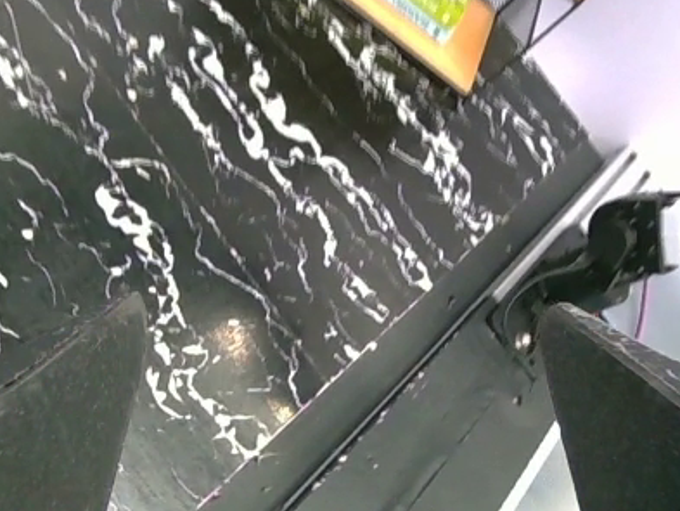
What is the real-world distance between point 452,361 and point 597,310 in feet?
0.51

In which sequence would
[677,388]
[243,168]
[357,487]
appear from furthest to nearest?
[243,168] > [357,487] > [677,388]

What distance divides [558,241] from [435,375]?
0.784 ft

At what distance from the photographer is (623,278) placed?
565 millimetres

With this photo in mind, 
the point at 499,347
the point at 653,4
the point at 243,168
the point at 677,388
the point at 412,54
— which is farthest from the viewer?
the point at 653,4

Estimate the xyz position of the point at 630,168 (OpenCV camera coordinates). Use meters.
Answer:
(0.368, -0.109, 0.838)

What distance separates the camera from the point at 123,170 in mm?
469

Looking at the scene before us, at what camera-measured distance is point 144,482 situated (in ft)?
1.31

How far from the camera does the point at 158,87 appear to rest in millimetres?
511

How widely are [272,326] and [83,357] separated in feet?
1.22

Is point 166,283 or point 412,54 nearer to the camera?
point 166,283

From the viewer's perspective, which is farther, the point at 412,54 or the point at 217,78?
the point at 412,54

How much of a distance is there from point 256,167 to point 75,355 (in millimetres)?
430

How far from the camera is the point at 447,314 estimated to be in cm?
59.1

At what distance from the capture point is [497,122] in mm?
725

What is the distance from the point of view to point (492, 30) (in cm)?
77.1

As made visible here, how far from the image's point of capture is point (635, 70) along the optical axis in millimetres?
808

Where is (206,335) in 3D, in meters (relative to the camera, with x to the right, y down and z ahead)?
(-0.089, 0.053, 0.456)

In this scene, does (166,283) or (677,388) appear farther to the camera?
(166,283)

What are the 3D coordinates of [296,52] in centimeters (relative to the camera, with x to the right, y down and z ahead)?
(-3.9, -18.3, 60.3)

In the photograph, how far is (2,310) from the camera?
1.296 ft

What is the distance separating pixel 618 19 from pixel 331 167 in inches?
17.94

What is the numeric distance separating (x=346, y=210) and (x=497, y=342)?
0.579 feet
